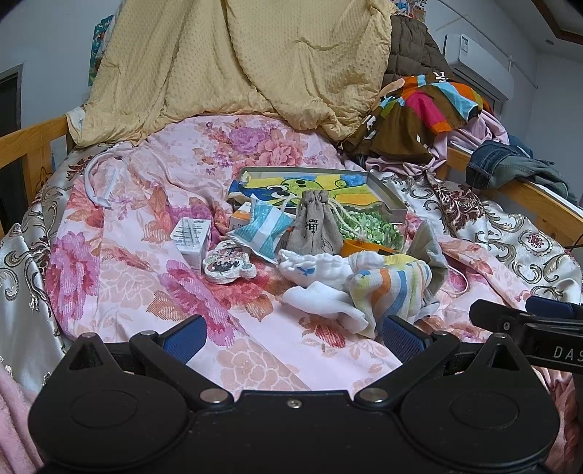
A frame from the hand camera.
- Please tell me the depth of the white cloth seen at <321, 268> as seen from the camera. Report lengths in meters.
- 0.281 meters
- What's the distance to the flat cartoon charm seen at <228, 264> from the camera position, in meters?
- 0.321 meters
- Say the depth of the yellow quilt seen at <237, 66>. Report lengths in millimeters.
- 852 millimeters
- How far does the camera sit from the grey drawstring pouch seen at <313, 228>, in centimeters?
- 37.9 centimeters
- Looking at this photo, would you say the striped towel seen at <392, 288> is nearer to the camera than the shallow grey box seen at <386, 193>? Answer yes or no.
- Yes
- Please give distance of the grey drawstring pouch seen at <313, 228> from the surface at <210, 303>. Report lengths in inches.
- 7.2 inches
